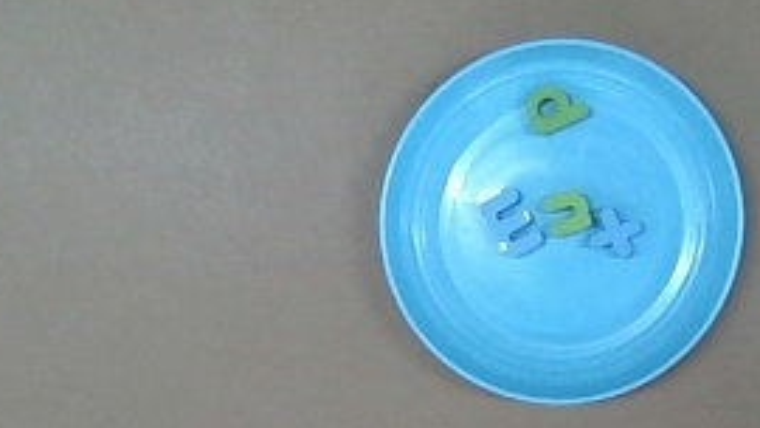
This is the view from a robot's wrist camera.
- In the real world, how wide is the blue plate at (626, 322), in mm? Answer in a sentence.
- The blue plate at (626, 322) is roughly 200 millimeters across.
